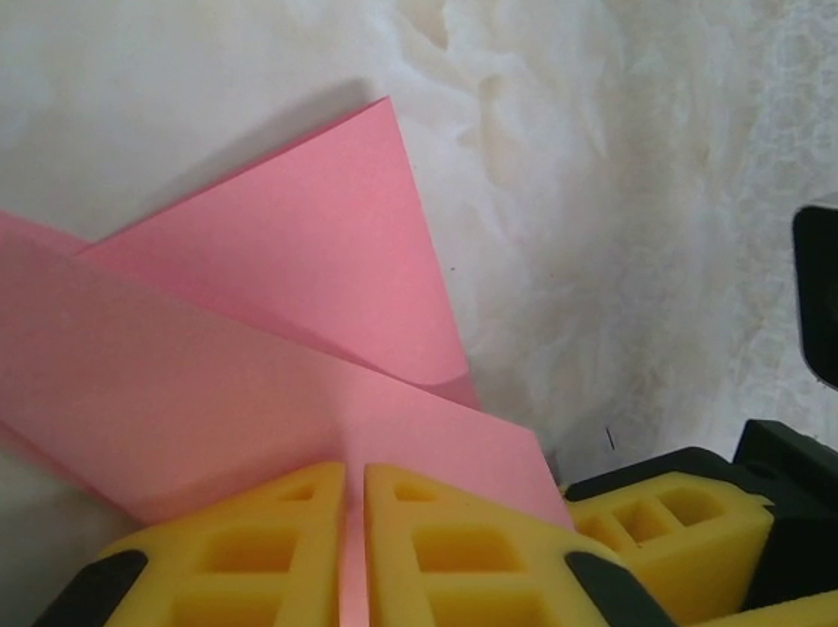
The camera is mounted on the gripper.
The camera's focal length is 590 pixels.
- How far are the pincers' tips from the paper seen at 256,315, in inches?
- roughly 1.3 inches
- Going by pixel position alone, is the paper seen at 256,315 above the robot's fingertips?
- yes
